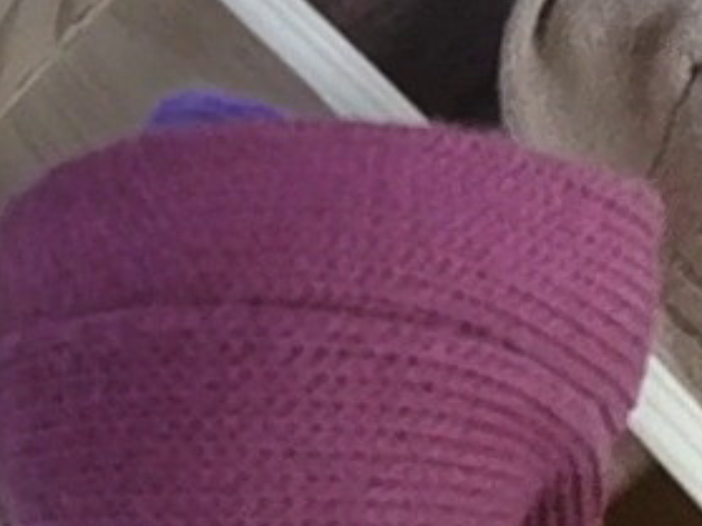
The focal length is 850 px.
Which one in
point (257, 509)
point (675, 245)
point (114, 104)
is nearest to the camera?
point (257, 509)

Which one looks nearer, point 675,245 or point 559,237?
point 559,237

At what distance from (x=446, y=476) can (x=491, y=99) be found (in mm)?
87

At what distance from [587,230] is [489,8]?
7.7cm

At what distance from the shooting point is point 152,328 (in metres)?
0.065

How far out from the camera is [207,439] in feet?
0.203

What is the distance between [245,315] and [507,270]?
2.2 cm

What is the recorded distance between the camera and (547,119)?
0.114 meters

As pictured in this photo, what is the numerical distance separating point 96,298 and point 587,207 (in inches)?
1.72

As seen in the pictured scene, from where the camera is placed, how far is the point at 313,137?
70mm

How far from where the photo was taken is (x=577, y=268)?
7.3cm

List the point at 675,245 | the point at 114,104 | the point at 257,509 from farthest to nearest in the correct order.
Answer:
the point at 114,104 > the point at 675,245 > the point at 257,509

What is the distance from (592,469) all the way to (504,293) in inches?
0.89

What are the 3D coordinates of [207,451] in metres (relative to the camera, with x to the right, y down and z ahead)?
(-0.011, 0.014, 0.062)

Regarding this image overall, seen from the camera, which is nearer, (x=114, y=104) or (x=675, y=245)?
(x=675, y=245)

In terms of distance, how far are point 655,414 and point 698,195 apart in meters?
0.031

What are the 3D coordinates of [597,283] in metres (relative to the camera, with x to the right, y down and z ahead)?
(0.022, 0.002, 0.075)

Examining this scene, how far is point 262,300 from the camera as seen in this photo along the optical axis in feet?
0.211

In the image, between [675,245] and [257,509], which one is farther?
[675,245]

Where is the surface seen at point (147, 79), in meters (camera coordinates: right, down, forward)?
(-0.037, -0.033, 0.149)

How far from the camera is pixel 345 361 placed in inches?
2.50

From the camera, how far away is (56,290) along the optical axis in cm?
7.1

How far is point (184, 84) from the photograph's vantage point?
14.8 centimetres
